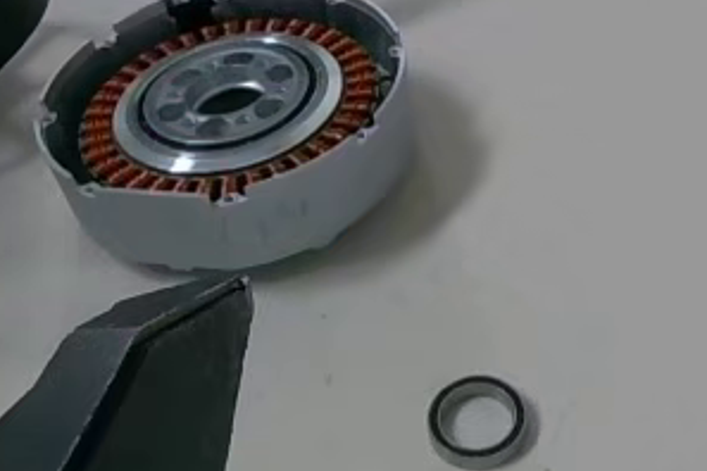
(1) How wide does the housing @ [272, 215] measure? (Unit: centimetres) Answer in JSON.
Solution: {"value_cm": 9.1}
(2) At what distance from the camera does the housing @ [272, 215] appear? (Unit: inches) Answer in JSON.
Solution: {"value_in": 8.5}
